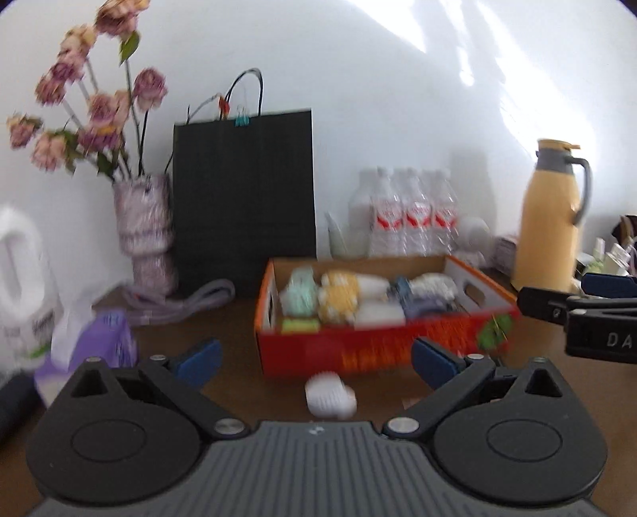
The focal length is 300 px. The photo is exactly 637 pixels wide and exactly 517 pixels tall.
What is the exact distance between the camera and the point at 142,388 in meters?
0.078

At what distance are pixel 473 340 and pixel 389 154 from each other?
0.404 metres

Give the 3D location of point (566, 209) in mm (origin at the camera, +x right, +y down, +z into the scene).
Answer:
(445, -103, 385)

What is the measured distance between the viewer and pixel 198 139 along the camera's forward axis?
442 millimetres

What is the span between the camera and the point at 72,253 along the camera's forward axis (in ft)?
1.902

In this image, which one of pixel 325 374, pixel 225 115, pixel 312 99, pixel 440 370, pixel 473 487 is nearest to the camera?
pixel 473 487

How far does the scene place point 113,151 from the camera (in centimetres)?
39.8

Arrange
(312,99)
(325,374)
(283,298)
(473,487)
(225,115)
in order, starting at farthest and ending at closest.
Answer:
(312,99)
(225,115)
(283,298)
(325,374)
(473,487)

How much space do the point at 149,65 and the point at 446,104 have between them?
654mm

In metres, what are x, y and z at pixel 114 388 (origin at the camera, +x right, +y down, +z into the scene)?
(-0.058, 0.035, 0.065)

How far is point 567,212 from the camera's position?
15.19 inches

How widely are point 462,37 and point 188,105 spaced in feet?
2.063

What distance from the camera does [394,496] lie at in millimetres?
39

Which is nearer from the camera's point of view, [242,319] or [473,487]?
[473,487]

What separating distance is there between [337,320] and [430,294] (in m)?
0.163

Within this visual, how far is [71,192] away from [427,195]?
0.832 metres

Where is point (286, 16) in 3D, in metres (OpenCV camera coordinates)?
(-0.063, -0.520, 0.450)

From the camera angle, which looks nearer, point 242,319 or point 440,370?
point 440,370

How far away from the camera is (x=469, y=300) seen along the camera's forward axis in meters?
0.432

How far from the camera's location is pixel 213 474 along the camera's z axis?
4.3 centimetres

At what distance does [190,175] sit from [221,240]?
0.416ft

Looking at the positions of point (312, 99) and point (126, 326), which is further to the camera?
point (312, 99)

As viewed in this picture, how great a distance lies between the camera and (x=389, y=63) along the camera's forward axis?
0.496m
